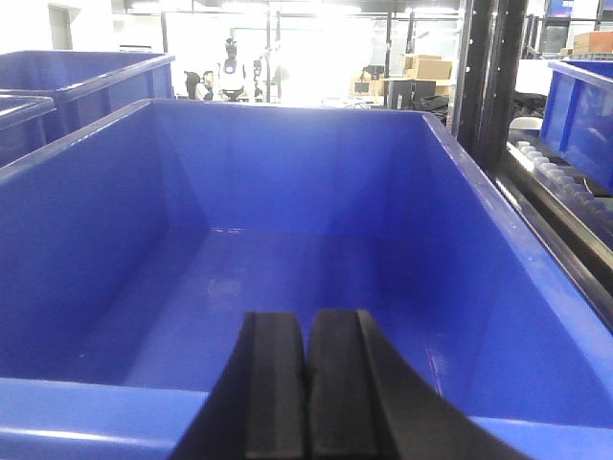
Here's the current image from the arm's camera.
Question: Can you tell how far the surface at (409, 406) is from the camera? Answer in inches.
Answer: Somewhere near 2.9 inches.

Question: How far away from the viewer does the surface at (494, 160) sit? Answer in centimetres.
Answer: The depth is 84.3 centimetres.

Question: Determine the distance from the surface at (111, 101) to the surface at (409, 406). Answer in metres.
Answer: Somewhere around 0.757 metres.

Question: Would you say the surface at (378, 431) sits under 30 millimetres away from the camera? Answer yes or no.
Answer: No.

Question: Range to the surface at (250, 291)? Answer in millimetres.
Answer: Somewhere near 496 millimetres.

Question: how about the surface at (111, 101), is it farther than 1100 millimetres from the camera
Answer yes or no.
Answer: No.

